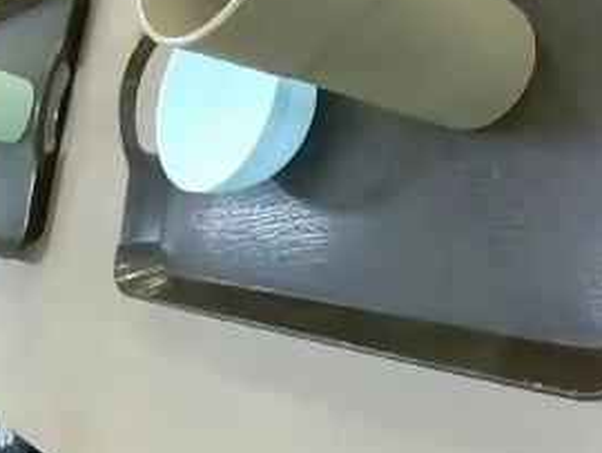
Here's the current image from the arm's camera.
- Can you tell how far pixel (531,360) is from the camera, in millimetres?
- about 316 millimetres
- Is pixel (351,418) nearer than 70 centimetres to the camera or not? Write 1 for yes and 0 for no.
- 1
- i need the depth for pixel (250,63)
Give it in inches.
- about 11.0 inches
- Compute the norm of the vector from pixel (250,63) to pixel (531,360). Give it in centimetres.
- about 16.1 centimetres
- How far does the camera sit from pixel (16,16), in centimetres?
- about 87.5 centimetres
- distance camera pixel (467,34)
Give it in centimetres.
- about 30.8 centimetres
